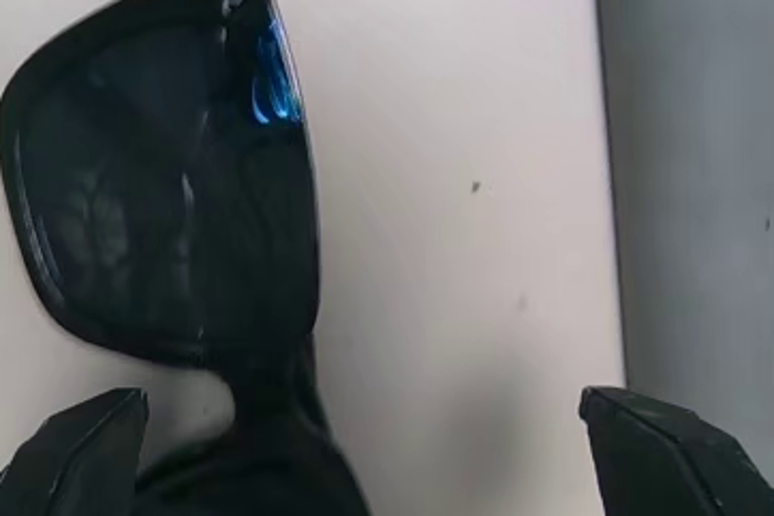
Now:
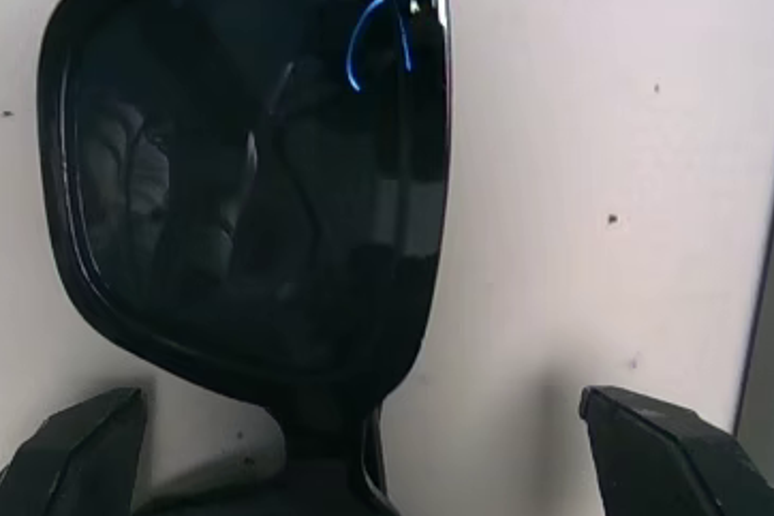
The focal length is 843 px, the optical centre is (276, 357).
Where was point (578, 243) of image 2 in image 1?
[461, 211]
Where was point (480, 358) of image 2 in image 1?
[400, 321]
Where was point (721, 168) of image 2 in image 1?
[567, 130]
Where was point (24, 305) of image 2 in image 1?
[13, 332]
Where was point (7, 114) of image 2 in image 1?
out of view
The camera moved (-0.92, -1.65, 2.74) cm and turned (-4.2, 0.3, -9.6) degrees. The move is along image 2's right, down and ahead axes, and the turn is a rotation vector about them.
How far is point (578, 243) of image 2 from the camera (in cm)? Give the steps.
Match in image 1: (461, 211)
Lens distortion: small
Corrected for the turn = (461, 211) rotated by (4.2, -0.3, 9.6) degrees = (486, 180)
Disparity in x = 486 - 578 = -92 px
Pixels from centre = 486 - 276 = 210 px
Depth = (focal length * move right - pixels from centre * move ahead) / disparity = (843 * (-0.92) - 210 * 2.74) / (-92) = (-775.56 - 575.4) / (-92) = -1350.96 / (-92) = 14.7 cm
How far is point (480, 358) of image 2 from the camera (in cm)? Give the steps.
Match in image 1: (400, 321)
Lens distortion: small
Corrected for the turn = (400, 321) rotated by (4.2, -0.3, 9.6) degrees = (406, 280)
Disparity in y = 280 - 358 = -78 px
Pixels from centre = 280 - 357 = -77 px
Depth = (focal length * move down - pixels from centre * move ahead) / disparity = (843 * (-1.65) - (-77) * 2.74) / (-78) = (-1390.95 - (-210.98)) / (-78) = -1179.97 / (-78) = 15.1 cm
